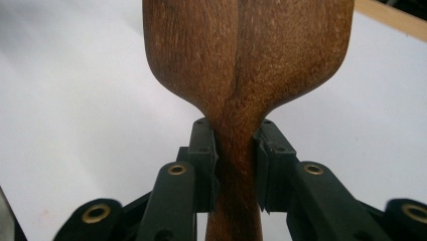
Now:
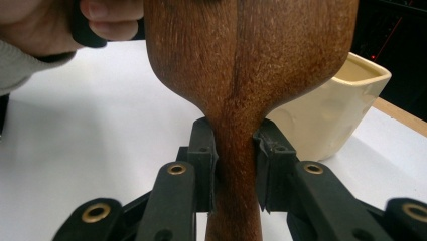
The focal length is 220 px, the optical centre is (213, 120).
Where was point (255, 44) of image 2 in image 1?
moved
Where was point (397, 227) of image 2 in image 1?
on the gripper
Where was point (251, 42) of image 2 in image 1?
moved
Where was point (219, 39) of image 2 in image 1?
moved
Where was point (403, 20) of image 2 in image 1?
out of view
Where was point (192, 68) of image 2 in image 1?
moved
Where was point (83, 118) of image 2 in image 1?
[16, 45]
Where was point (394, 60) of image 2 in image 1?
out of view
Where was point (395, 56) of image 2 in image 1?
out of view
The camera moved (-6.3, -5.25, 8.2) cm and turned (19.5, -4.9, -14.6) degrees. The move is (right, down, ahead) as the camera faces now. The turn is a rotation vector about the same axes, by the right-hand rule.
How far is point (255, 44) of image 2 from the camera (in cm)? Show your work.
Match in image 1: it moved, so can't triangulate
Depth ≈ 7.5 cm
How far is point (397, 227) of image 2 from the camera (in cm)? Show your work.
Match in image 1: it moves with the camera, so can't triangulate
Depth ≈ 5.3 cm
